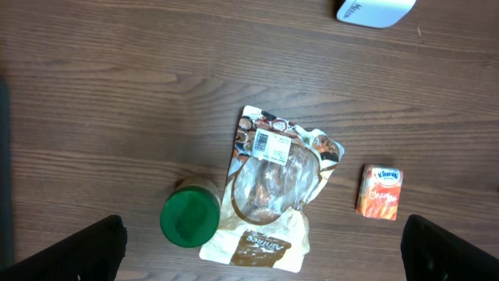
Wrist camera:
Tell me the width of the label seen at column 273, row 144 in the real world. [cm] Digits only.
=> 4.8
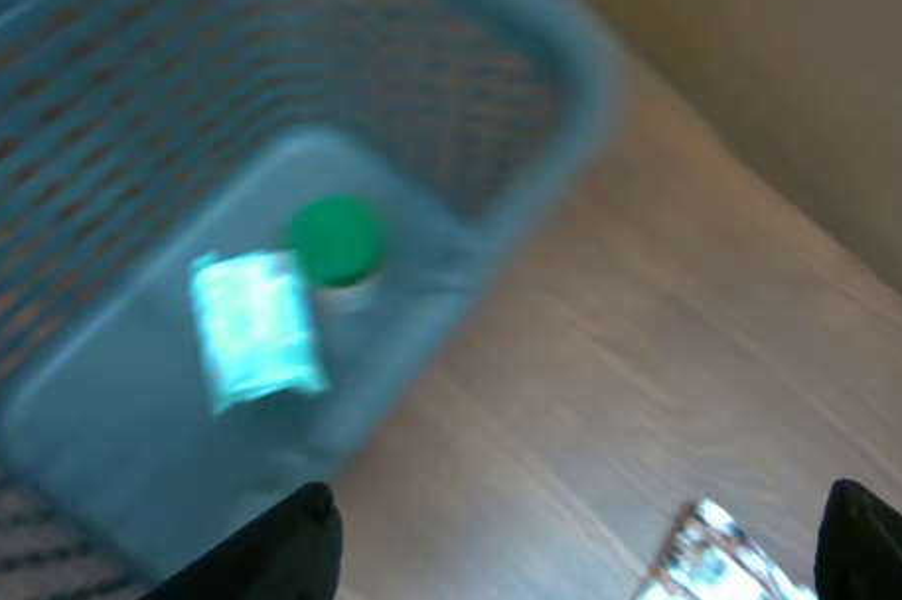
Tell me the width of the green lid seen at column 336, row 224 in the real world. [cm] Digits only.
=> 6.6
